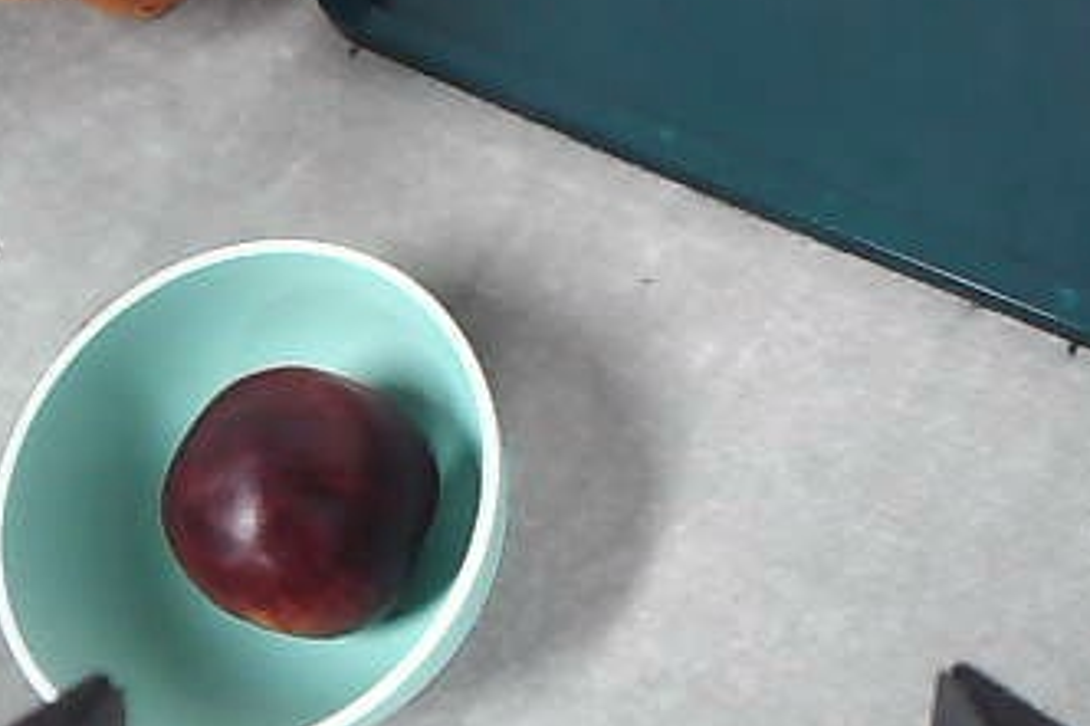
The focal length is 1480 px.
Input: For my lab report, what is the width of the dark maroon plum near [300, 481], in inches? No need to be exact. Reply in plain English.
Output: The dark maroon plum near [300, 481] measures 2 inches across.
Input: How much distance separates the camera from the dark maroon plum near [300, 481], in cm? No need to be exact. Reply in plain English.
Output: Measured from the camera, the dark maroon plum near [300, 481] is 32 centimeters away.
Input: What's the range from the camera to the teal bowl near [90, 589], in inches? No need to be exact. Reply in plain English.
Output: The teal bowl near [90, 589] sits 14 inches from the camera.
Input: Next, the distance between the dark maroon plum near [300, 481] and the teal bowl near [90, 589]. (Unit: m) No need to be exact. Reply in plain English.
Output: As the crow flies, the dark maroon plum near [300, 481] to the teal bowl near [90, 589] is 0.07 meters.
